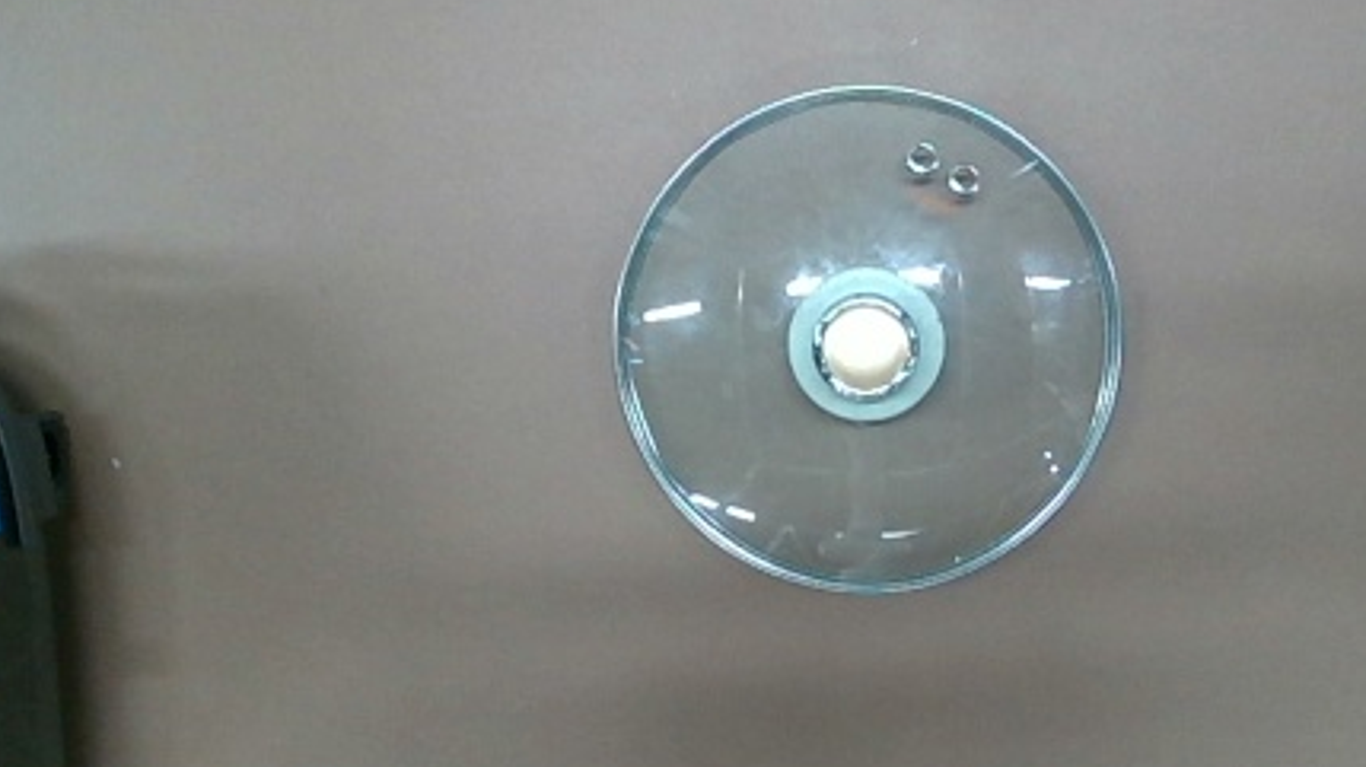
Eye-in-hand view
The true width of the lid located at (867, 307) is 24 cm.
